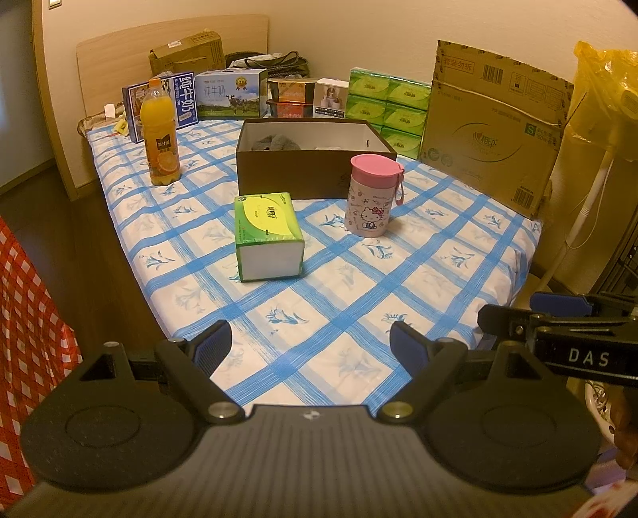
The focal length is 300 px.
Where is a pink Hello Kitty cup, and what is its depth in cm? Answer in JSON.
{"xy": [373, 195], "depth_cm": 51.0}
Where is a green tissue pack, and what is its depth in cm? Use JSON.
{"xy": [268, 235], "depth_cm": 42.1}
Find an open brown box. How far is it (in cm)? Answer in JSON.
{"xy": [311, 159], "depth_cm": 58.6}
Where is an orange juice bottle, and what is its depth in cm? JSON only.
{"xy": [160, 134], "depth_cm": 61.0}
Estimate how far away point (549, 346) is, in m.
0.103
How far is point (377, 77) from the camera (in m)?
0.794
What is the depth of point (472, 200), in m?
0.708
